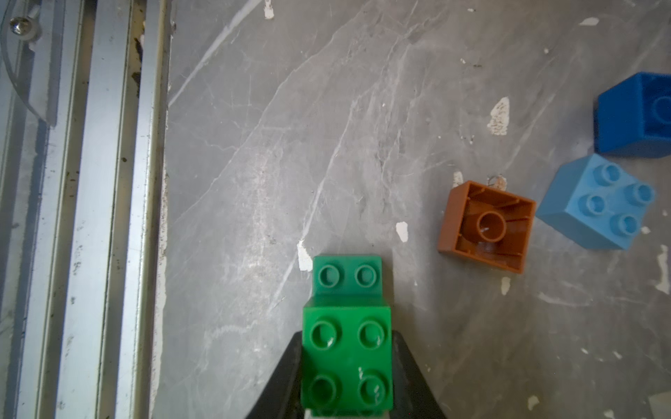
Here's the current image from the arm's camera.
Once the picture is given a quarter turn to the left, is the green square lego brick at (346, 359) positioned lower or higher than the light blue brick at (599, 203)? Answer: lower
If a spotlight sweeping sideways lit the metal rail at (101, 182) first and then the light blue brick at (599, 203), which way was it moving, left or right? Answer: right
To put the orange-brown brick at (486, 226) dead centre, is aiming the camera a bit more to the right the correct fix? Answer: yes
Is nudging the metal rail at (101, 182) to the left in the camera frame the way to close the gap between it and the gripper? Answer: no
If the picture were flipped upside down, would the longer green brick at (346, 275) be above the metal rail at (101, 182)? Answer: yes
If a zoomed-in crop is centered on the green square lego brick at (346, 359) and I want it on the orange-brown brick at (486, 226) instead, which way do I slide the crop, left or right? Answer: right
